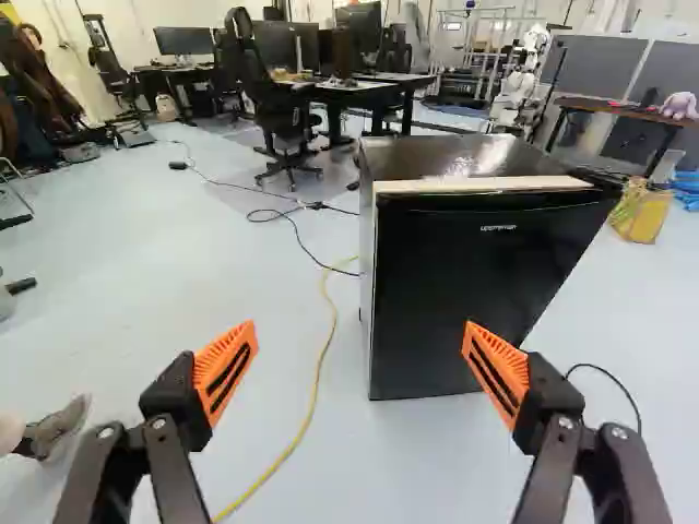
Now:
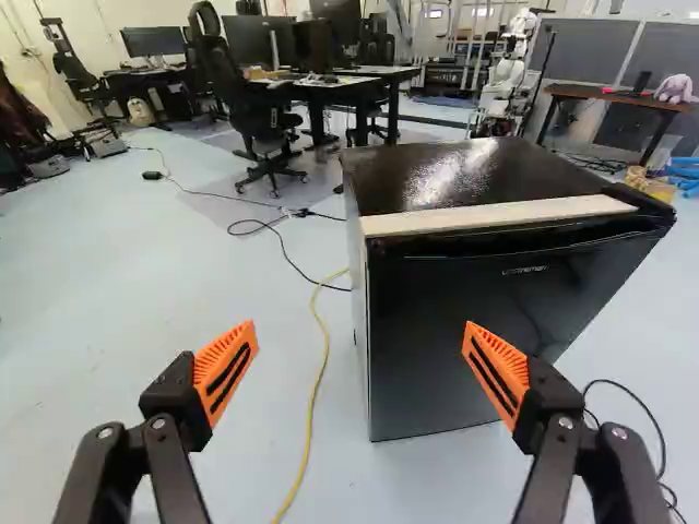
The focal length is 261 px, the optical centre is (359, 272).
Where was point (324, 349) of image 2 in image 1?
[332, 323]
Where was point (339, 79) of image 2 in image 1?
[358, 83]
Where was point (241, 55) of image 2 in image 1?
[268, 57]
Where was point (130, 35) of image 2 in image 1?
[162, 34]
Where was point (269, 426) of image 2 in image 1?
[280, 381]
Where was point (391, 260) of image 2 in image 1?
[395, 211]
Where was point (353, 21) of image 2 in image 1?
[374, 30]
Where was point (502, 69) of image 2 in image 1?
[514, 81]
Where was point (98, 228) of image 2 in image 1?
[128, 210]
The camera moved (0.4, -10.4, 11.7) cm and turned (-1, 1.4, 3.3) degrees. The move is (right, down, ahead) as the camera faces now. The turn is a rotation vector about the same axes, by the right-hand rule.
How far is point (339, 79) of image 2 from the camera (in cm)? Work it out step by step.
In image 1: (358, 83)
Lens distortion: small
Corrected for the turn = (358, 83) rotated by (1, -1.4, -3.3) degrees = (340, 76)
Shift in y = 76 − 79 = -3 px, too small to triangulate
Depth ≈ 164.1 cm
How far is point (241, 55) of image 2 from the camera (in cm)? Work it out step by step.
In image 1: (268, 57)
Lens distortion: small
Corrected for the turn = (268, 57) rotated by (1, -1.4, -3.3) degrees = (247, 53)
Shift in x = 247 − 241 = 6 px, too small to triangulate
Depth ≈ 180.2 cm
